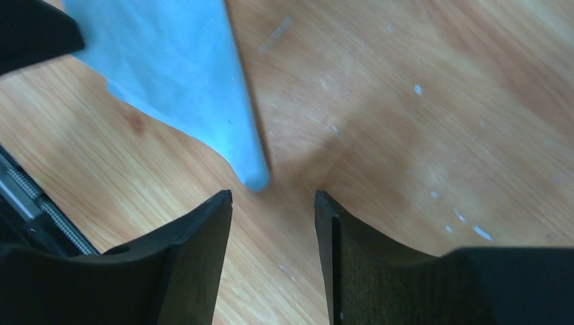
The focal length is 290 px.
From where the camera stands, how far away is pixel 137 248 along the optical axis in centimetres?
7.5

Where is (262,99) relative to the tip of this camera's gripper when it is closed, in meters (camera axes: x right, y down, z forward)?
(-0.005, -0.051, 0.001)

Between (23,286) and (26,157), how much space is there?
263mm

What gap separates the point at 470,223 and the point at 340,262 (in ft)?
0.26

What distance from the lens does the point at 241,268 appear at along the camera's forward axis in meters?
0.18

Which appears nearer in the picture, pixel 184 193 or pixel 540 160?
pixel 540 160

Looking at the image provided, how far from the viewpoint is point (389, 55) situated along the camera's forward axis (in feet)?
0.41

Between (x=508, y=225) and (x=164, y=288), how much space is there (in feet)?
0.45

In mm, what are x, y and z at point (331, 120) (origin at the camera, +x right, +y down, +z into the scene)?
(23, -20, 141)

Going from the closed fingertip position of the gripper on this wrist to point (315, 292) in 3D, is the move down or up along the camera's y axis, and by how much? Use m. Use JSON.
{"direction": "down", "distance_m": 0.057}

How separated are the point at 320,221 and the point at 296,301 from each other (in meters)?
0.07

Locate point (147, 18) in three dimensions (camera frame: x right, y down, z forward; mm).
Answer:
(-69, -71, 145)

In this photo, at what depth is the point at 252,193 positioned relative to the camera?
166 millimetres

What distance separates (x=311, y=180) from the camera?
0.15 m

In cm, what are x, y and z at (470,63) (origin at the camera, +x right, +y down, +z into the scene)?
(7.5, -3.9, 11.6)

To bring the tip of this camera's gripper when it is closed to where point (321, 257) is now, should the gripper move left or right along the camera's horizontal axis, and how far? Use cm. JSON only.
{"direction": "right", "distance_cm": 2.3}

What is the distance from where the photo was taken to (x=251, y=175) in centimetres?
16.1

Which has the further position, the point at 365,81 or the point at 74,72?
the point at 74,72

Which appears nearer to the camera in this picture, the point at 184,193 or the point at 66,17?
the point at 66,17

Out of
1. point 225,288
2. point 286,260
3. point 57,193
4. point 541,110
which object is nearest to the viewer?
point 541,110

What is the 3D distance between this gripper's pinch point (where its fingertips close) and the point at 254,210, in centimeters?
2.4

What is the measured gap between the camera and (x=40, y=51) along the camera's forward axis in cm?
10.9

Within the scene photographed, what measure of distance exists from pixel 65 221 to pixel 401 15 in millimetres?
295

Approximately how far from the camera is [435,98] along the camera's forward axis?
0.12 metres

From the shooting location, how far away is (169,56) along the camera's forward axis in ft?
0.50

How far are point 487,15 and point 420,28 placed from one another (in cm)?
2.3

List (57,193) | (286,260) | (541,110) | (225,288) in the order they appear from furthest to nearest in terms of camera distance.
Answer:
(57,193), (225,288), (286,260), (541,110)
